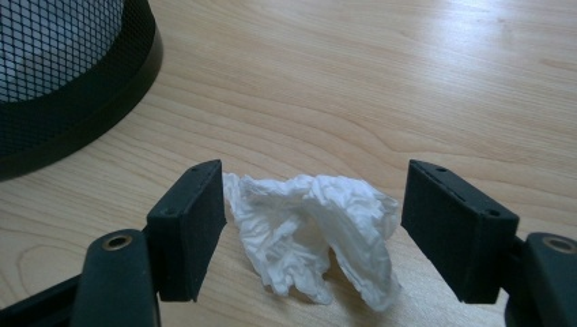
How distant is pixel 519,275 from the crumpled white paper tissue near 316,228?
6 centimeters

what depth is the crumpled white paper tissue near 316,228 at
11 centimeters

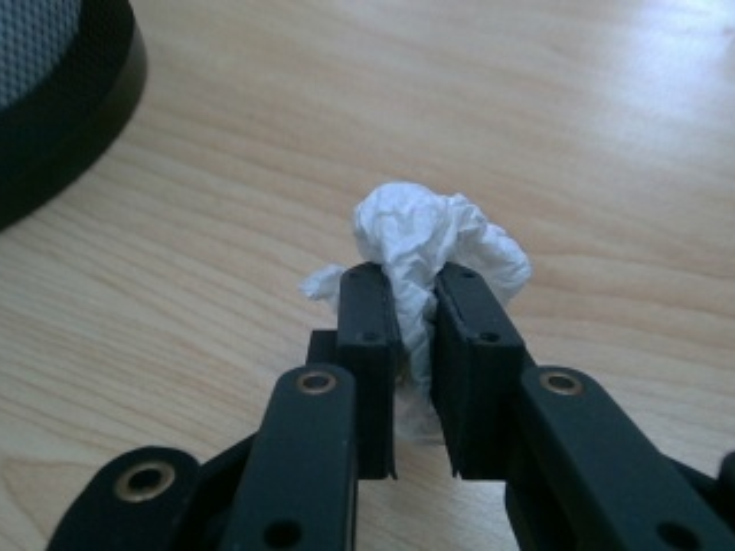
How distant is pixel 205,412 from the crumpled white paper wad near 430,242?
8 centimeters

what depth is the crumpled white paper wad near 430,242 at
11 centimeters

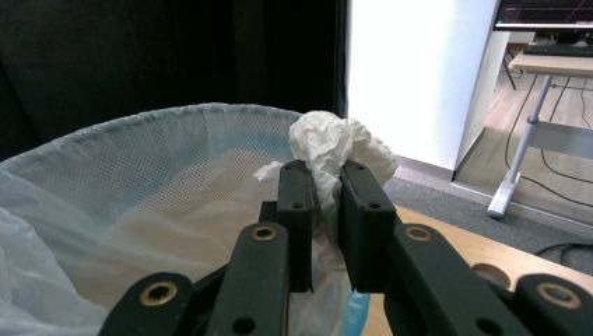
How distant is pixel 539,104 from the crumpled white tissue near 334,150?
174 centimeters

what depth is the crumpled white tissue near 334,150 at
10 centimeters

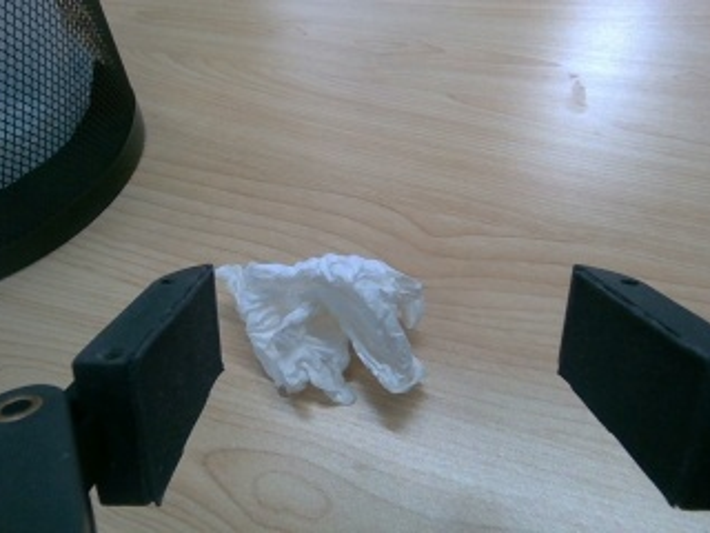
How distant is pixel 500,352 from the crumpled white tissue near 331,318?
6 centimeters

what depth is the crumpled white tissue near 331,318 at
16 centimeters

